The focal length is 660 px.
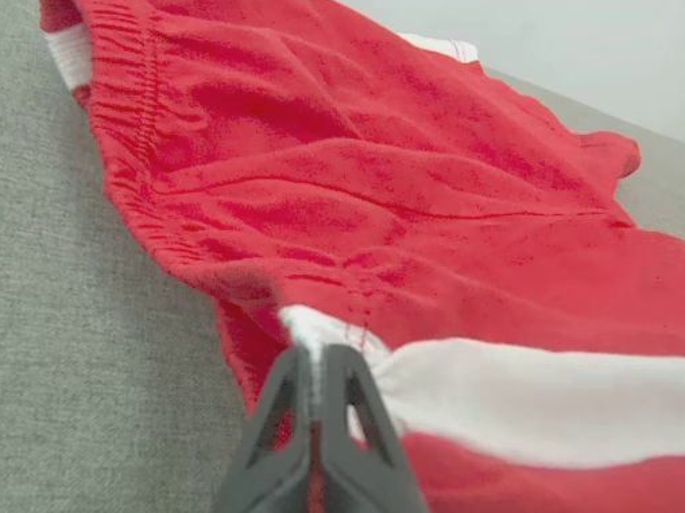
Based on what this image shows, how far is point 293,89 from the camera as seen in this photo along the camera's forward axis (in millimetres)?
227

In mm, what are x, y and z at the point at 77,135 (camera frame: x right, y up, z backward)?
(-84, 38, -208)

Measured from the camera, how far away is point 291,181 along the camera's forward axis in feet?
0.698

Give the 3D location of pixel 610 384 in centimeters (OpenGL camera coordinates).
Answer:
(5.9, -2.8, -14.3)

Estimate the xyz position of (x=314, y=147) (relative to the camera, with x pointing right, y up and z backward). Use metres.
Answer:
(-0.009, 0.035, -0.219)

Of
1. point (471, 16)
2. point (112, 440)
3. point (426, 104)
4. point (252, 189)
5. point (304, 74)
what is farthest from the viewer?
point (471, 16)

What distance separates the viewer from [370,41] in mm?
275

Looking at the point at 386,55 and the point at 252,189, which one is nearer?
the point at 252,189

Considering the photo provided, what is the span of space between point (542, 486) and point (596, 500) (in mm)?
14

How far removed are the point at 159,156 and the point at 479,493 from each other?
0.444 feet

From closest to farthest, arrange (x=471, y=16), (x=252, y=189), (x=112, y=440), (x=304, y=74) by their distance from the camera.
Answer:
(x=112, y=440) → (x=252, y=189) → (x=304, y=74) → (x=471, y=16)

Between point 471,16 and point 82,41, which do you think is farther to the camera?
point 471,16

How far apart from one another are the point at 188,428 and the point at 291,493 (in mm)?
83

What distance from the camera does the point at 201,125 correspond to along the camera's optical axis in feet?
0.691

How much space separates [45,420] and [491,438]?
0.097 metres

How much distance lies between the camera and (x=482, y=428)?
13.0cm

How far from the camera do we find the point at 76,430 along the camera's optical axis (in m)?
0.140

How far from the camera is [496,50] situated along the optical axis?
68.6 cm

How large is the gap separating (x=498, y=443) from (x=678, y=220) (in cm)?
34.5

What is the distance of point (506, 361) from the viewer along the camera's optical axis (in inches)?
5.39

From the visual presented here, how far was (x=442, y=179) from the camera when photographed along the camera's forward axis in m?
0.240

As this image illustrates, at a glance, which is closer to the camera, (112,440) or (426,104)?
(112,440)

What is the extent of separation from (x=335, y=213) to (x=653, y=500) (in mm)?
118
